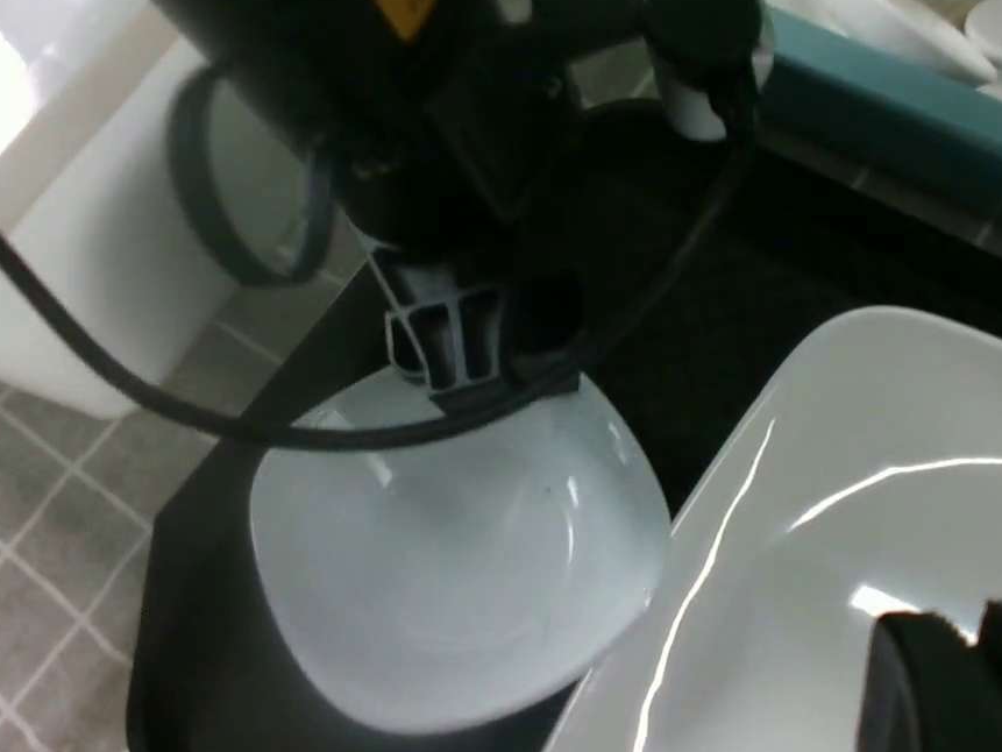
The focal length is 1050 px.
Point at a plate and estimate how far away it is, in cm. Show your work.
Position in the image: (460, 553)
Endpoints: (272, 611), (669, 519)
Span in pixels = √((669 − 272)² + (611 − 519)²) = 408 px
Actual span ≈ 13.4 cm
Distance = focal length × actual span ÷ span in pixels = 1050 × 13.4 ÷ 408 = 34.5 cm
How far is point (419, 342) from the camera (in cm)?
26.7
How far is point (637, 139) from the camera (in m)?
0.408
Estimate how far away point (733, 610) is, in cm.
34.0
